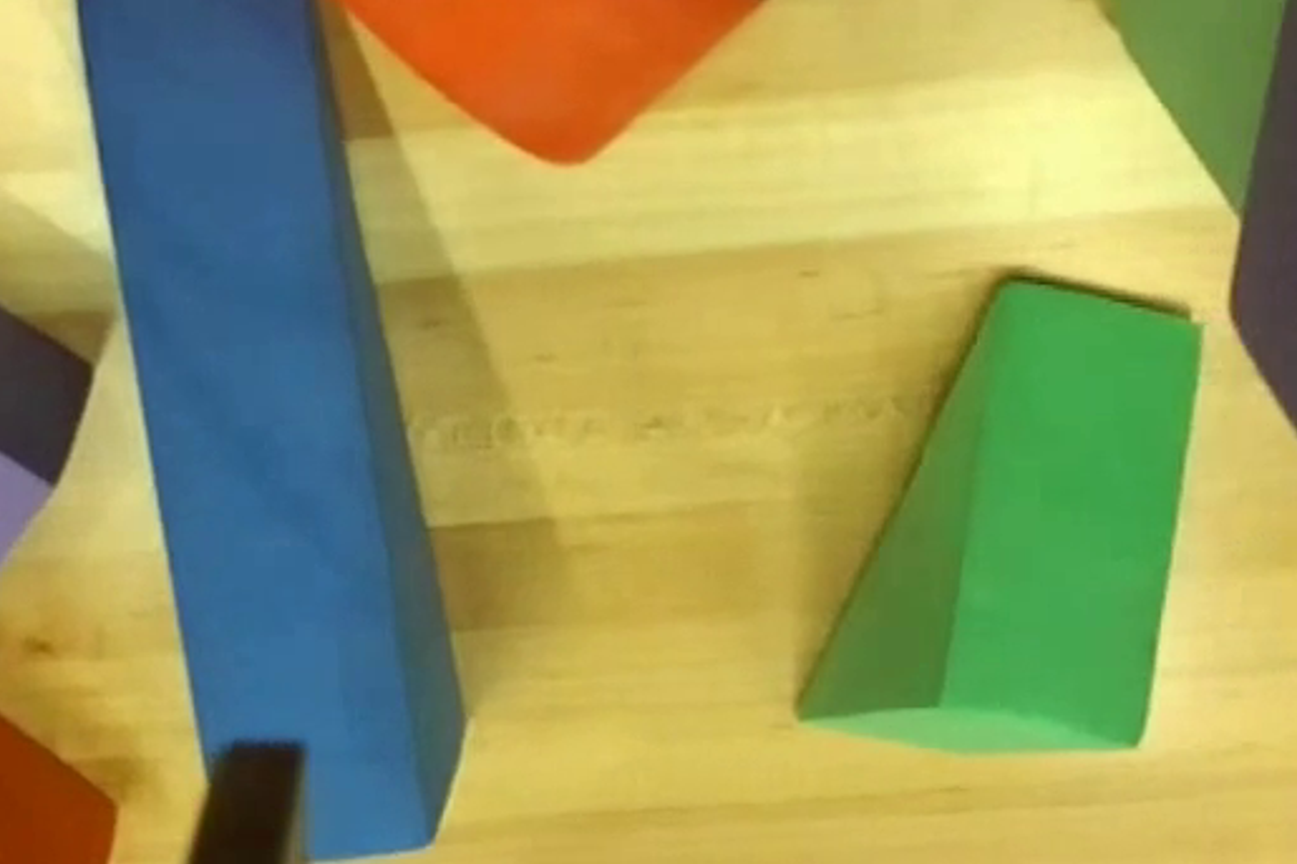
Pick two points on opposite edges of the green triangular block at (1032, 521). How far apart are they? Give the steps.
Physical size ≈ 4.8 cm
Edges: (896, 497), (1171, 547)
Size in the image = √((1171 − 896)² + (547 − 497)²) = 280 px
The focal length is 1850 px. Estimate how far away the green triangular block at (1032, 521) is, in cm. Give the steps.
Depth = focal length × physical size ÷ size in the image = 1850 × 4.8 ÷ 280 = 31.7 cm
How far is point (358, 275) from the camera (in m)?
0.302
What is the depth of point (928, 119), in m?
0.297
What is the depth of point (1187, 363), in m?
0.312
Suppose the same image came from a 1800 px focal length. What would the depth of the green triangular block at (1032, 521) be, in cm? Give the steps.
Depth = focal length × physical size ÷ size in the image = 1800 × 4.8 ÷ 280 = 30.9 cm
